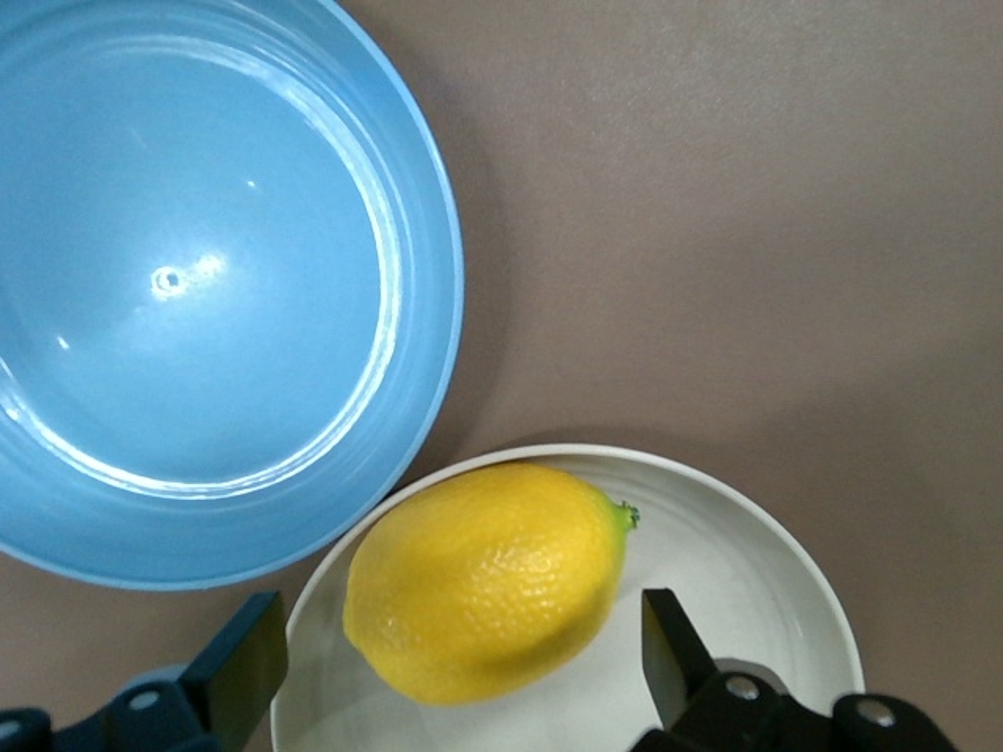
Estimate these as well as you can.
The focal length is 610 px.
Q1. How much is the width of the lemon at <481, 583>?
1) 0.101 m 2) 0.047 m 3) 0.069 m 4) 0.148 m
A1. 3

